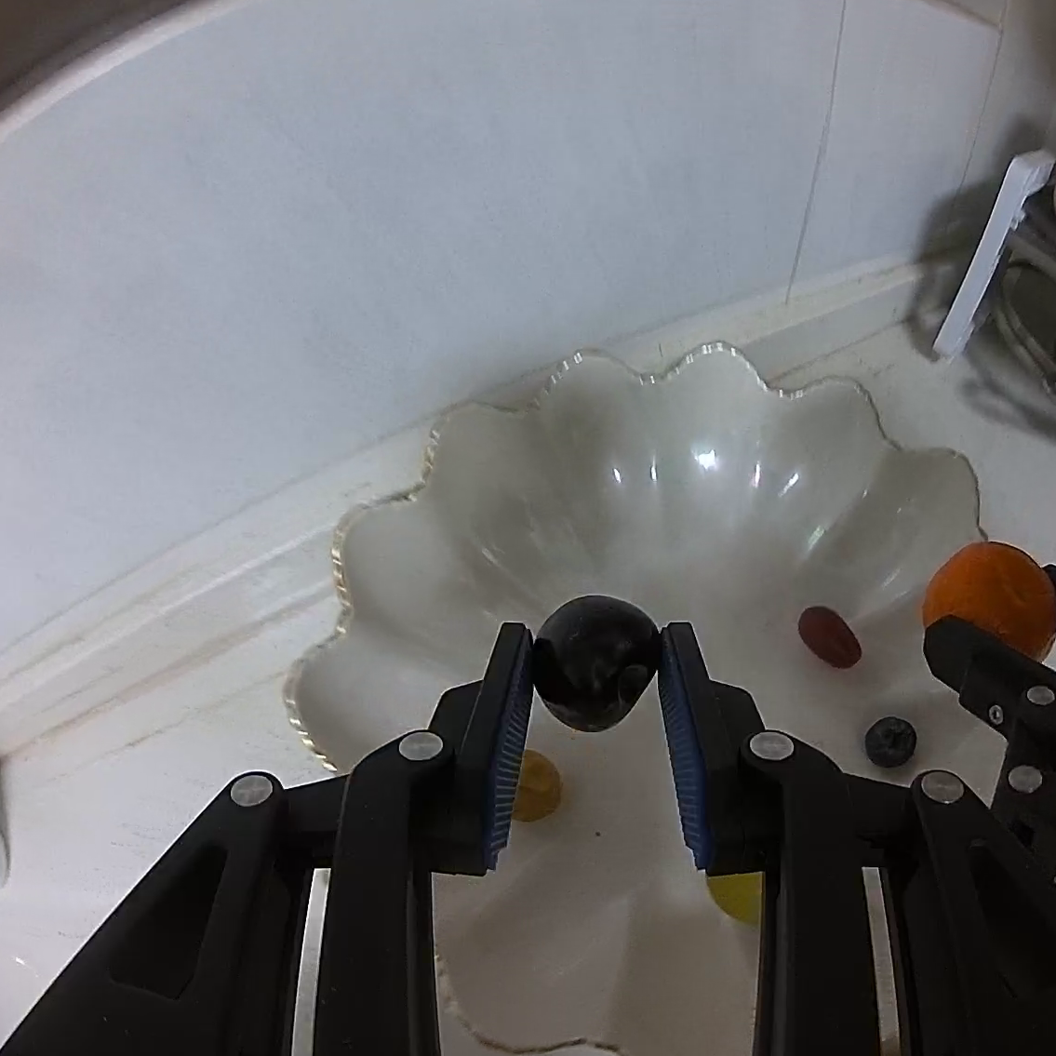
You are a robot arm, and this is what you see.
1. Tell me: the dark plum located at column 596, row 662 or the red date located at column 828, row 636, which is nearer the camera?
That would be the dark plum.
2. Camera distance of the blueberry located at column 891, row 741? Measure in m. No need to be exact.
Roughly 0.20 m from the viewpoint.
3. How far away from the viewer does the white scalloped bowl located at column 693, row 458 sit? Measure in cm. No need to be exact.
Depth: 27 cm.
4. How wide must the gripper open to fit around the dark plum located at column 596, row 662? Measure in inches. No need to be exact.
I'd put it at 1 in.
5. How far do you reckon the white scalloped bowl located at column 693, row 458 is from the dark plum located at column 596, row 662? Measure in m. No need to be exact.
My estimate is 0.17 m.
